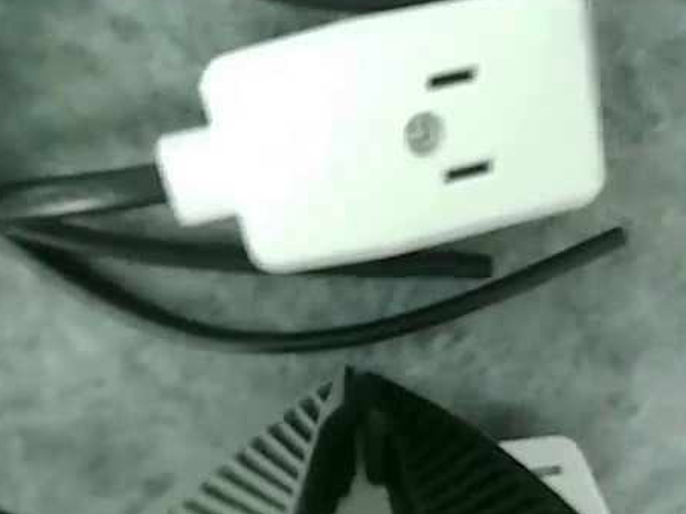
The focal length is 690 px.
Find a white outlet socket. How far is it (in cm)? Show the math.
Location: (400, 125)
Opposite edges: (162, 178), (597, 93)
Size in the image = √((597 - 162)² + (178 - 93)²) = 443 px
Actual size ≈ 5.7 cm
Depth = focal length · actual size / size in the image = 690 · 5.7 / 443 = 8.9 cm
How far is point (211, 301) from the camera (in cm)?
11.0
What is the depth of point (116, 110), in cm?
10.0
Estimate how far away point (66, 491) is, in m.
0.115
